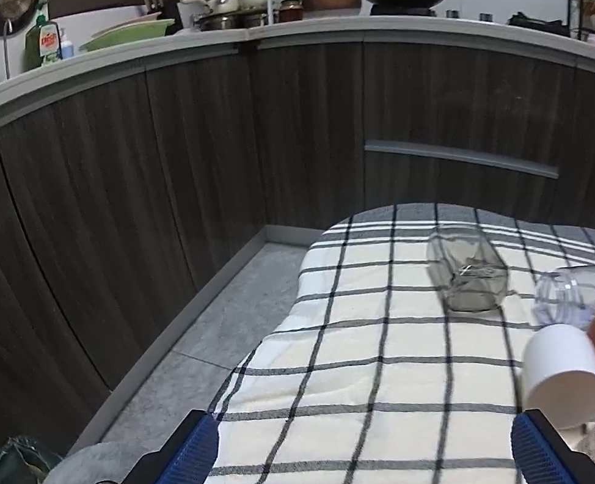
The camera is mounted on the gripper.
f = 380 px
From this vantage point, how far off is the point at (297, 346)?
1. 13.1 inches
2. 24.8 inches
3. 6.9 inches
1

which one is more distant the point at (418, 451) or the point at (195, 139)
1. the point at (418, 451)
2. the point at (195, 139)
2

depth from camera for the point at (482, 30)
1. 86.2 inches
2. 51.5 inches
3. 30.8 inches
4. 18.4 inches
3

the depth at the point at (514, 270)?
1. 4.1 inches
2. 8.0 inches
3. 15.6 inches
3

